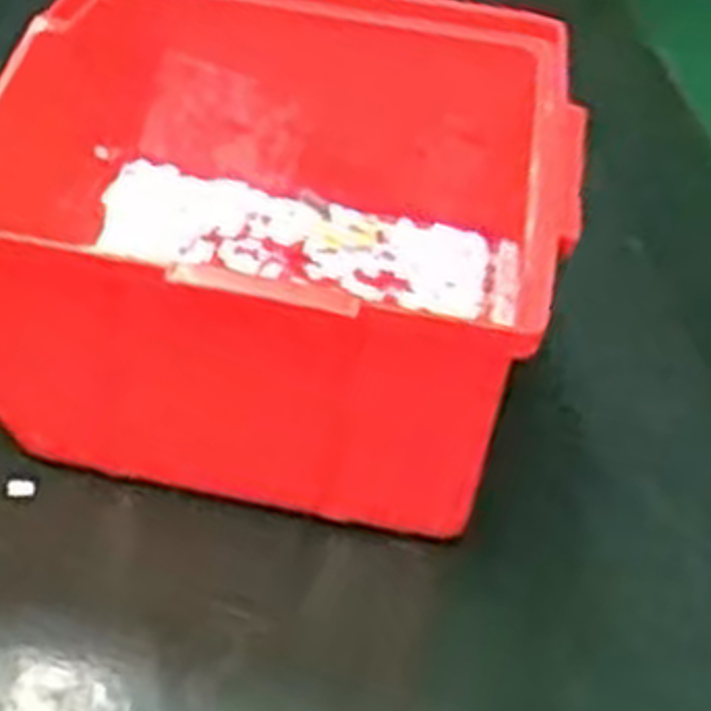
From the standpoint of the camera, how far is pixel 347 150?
0.42 m

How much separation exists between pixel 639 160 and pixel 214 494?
0.17 m

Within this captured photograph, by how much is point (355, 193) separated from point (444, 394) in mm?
123

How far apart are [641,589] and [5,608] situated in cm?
13.3

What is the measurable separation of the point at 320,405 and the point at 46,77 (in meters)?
0.14

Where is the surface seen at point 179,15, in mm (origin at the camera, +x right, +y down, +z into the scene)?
(-44, -85, 394)

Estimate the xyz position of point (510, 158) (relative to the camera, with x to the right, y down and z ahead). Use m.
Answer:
(0.040, -0.050, 0.412)

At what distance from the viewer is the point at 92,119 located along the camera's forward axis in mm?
411

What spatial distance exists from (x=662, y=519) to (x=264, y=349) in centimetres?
10.7

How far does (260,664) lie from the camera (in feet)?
1.06

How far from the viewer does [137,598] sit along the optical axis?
1.085 ft

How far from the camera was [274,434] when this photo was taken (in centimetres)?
33.1

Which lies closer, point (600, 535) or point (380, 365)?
point (380, 365)

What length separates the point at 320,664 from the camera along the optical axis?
324 mm

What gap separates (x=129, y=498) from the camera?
34.9 centimetres

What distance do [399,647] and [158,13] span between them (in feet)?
0.55

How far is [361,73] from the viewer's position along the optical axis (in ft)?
1.32

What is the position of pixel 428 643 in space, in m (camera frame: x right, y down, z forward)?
(0.014, 0.058, 0.331)

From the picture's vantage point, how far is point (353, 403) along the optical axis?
32.1cm
